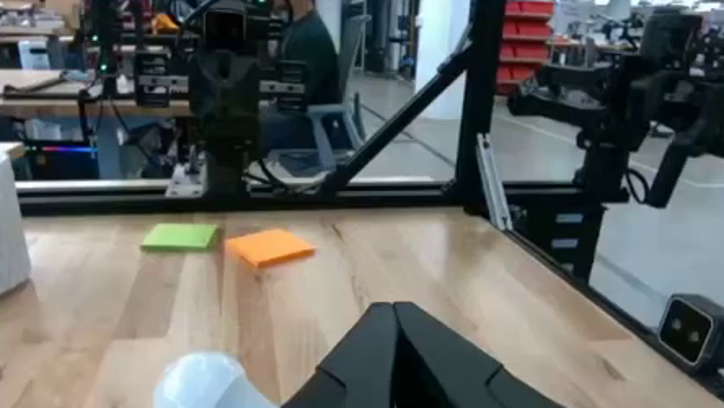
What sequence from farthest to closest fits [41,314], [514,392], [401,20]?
[401,20], [41,314], [514,392]

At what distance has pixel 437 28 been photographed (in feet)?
15.116

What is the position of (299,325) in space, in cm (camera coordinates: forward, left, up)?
(45.0, 5.4, -10.5)

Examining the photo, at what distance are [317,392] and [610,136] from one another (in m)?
0.859

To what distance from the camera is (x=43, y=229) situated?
628 mm

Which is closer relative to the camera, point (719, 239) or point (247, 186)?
point (247, 186)

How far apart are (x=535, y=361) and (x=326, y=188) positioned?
16.14 inches

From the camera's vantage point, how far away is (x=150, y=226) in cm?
65.9

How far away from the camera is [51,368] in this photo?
37.5 cm

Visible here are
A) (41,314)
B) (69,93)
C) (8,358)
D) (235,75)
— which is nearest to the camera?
(8,358)

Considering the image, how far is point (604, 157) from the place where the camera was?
838 mm

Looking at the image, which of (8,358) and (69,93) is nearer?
(8,358)

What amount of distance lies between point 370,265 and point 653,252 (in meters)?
2.673

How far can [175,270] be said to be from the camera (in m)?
0.542

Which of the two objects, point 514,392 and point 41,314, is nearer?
point 514,392

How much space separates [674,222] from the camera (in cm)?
322.7

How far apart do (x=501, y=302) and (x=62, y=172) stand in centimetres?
207.9

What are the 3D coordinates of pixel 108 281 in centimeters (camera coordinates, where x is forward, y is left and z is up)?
(51.1, 25.1, -7.7)

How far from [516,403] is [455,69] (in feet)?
2.320

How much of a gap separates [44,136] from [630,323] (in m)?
2.336

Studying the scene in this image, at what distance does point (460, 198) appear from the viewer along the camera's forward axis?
78.5 cm

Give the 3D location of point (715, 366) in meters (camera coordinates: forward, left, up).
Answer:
(0.387, -0.261, -0.120)

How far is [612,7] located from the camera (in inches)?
198.04
